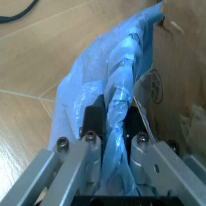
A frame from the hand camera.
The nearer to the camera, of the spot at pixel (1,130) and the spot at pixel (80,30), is the spot at pixel (1,130).
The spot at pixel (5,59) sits 30 cm from the camera.
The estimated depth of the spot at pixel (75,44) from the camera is 40 cm.
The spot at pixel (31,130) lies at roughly 28 cm from the camera.
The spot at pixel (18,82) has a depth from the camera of 30 cm.
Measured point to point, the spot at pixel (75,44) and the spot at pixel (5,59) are 18 cm apart.
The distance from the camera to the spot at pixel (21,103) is 29 cm.
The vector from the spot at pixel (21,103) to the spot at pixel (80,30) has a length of 24 cm.
